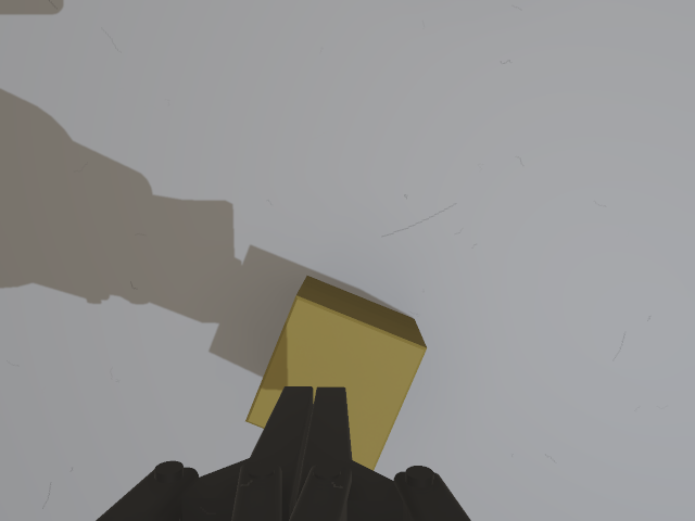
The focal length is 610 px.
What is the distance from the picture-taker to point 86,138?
0.715ft

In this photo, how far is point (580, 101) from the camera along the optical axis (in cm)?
21.4

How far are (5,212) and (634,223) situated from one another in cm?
22.7

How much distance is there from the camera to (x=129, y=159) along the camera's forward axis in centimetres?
21.9

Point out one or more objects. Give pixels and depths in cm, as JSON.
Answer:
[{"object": "cube", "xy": [348, 357], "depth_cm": 18.3}]

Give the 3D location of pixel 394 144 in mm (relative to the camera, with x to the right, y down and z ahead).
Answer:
(17, -41, 217)

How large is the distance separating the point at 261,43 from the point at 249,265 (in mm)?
78

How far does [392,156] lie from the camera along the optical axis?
0.22 metres

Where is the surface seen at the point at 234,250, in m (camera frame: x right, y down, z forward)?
(-0.041, -0.004, 0.222)

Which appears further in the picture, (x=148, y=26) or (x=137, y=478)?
(x=137, y=478)

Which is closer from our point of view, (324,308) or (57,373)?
(324,308)

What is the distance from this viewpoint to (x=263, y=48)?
0.700 ft

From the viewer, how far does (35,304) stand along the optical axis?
0.741 ft

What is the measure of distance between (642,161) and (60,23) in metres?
0.21

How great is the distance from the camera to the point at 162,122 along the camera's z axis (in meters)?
0.22

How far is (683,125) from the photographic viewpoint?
0.703ft

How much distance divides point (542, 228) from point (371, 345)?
82 millimetres

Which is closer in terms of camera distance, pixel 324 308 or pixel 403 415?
pixel 324 308
